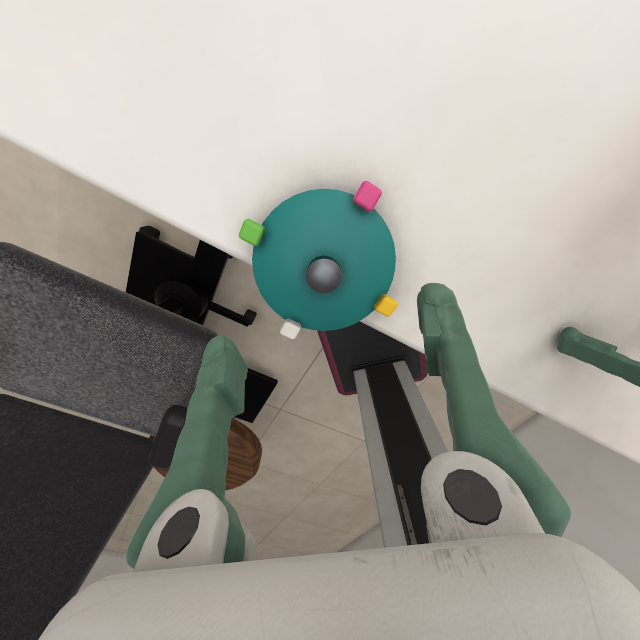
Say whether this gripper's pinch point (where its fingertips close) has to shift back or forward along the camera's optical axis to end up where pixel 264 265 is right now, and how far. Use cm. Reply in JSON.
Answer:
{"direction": "forward", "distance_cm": 5.9}

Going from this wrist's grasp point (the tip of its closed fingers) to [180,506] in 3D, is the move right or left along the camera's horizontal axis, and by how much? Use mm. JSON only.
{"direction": "left", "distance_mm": 38}

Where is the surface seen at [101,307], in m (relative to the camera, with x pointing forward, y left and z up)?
(0.511, 0.467, 0.027)

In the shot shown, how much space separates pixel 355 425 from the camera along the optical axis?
1496mm

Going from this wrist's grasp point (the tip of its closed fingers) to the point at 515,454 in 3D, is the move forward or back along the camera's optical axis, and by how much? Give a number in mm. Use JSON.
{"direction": "back", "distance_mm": 84}

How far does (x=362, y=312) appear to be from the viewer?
0.710 ft

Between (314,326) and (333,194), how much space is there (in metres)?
0.11

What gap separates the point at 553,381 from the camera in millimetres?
293

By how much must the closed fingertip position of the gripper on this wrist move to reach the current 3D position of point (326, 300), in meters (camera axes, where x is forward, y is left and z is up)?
(0.071, -0.003, 0.024)

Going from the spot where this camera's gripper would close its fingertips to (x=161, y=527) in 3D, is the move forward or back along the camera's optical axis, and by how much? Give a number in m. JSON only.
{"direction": "back", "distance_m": 0.079}

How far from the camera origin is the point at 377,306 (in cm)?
20.8

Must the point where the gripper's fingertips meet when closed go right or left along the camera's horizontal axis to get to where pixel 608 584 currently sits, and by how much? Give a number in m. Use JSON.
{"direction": "right", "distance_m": 0.030}

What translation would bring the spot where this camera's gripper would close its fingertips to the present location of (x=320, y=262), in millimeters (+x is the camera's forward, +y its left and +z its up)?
(44, 2, 50)

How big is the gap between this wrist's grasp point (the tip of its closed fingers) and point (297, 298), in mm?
78

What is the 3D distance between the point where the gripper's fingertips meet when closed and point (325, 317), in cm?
8.1

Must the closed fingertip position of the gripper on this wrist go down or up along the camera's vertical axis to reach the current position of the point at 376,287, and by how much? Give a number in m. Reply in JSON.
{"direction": "up", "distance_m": 0.034}

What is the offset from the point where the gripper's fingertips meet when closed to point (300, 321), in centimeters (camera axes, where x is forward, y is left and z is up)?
(8.6, 2.1, 0.5)

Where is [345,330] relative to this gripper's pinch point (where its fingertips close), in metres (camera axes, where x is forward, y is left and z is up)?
(0.747, -0.092, -0.032)

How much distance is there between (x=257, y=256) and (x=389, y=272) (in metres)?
0.11

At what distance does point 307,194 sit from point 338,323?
0.358 feet
